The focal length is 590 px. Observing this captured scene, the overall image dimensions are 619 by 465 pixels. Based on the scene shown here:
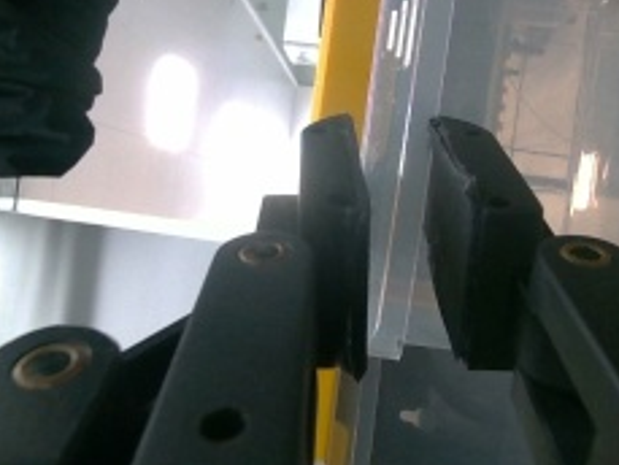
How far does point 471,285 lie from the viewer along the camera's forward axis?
0.291 feet

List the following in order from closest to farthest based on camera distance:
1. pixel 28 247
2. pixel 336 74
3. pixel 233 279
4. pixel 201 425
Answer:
pixel 201 425
pixel 233 279
pixel 336 74
pixel 28 247

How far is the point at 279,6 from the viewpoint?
1.98 meters

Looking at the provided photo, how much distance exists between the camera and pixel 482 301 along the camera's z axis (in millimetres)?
89

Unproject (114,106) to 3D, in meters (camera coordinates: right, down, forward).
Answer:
(-0.619, -0.403, 1.914)

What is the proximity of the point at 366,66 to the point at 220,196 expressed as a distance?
71.77 inches

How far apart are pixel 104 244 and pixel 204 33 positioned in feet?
2.50

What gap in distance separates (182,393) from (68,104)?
61.34 inches

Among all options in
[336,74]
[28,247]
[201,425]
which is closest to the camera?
[201,425]

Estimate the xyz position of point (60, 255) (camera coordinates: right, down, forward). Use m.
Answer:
(-0.722, 0.066, 1.766)

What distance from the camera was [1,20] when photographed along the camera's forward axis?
135.6 centimetres

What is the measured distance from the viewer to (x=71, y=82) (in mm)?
1464

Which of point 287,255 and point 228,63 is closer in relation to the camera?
point 287,255

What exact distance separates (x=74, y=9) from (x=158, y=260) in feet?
2.30

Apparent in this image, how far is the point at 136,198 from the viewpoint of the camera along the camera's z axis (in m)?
1.92

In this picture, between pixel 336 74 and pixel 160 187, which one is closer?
pixel 336 74

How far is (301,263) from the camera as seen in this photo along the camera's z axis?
0.268 ft

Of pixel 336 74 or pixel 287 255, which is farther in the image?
pixel 336 74

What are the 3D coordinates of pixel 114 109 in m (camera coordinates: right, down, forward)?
(-0.619, -0.395, 1.914)

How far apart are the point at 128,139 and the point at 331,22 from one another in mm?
1867

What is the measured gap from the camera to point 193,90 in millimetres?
1943

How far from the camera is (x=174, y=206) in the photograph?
6.359 feet

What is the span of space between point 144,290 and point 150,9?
3.019 feet
